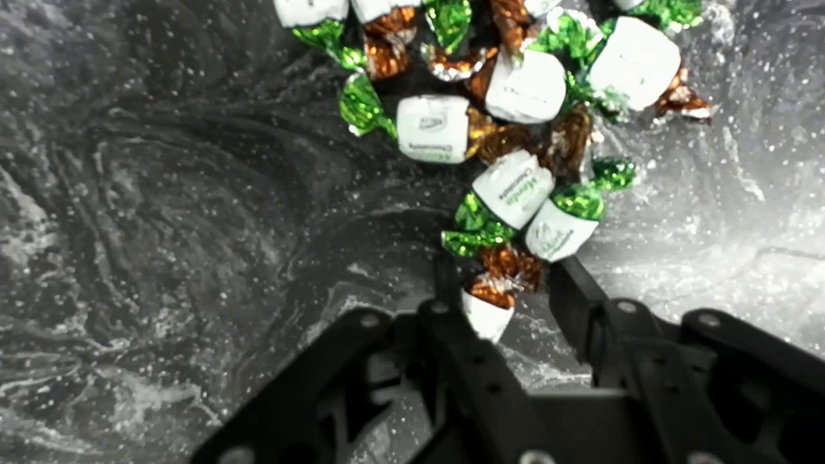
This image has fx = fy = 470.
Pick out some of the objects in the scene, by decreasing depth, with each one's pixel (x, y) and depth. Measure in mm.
- white wrapped candy: [554, 234]; 148 mm
- white wrapped candy: [514, 188]; 144 mm
- white wrapped candy: [431, 127]; 138 mm
- white wrapped candy: [534, 92]; 134 mm
- white wrapped candy: [637, 62]; 131 mm

